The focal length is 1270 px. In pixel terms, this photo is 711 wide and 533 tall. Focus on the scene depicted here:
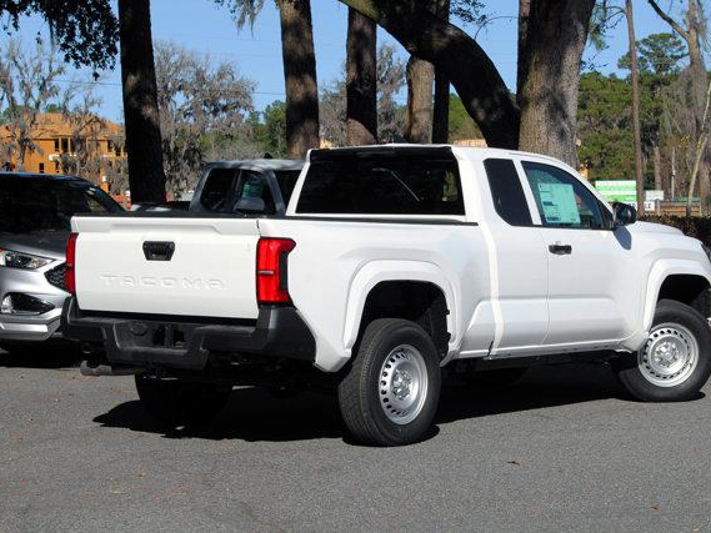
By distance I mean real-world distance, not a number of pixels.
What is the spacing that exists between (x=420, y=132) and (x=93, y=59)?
705 cm

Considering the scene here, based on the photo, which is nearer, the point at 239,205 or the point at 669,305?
the point at 669,305

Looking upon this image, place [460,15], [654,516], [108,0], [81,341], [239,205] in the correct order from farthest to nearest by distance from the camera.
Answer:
[460,15]
[108,0]
[239,205]
[81,341]
[654,516]

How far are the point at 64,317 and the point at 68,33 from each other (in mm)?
14271

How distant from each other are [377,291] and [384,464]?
1196mm

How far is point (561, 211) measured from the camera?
964 cm

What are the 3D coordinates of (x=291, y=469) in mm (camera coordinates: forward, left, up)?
(7471, 376, -1202)

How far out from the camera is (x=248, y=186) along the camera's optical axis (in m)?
14.9

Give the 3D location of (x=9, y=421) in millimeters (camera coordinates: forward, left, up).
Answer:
(9261, 2524, -1130)

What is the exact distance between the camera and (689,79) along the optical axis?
52009mm

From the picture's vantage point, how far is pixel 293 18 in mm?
21407

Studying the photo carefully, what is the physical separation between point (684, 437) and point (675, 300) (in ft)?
7.76

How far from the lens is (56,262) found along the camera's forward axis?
12.2 meters

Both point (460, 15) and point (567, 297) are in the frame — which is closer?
point (567, 297)

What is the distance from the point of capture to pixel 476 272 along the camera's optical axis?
8576mm

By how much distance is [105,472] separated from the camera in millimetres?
7403

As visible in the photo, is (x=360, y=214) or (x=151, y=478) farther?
(x=360, y=214)

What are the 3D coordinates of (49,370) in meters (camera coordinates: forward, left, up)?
(12.53, 3.02, -1.02)

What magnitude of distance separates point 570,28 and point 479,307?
676 centimetres

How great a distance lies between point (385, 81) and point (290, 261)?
65295 millimetres

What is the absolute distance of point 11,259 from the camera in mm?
12272

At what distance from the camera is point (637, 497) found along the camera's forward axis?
6808 mm

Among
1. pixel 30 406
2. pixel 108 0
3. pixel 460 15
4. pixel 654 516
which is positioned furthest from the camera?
pixel 460 15
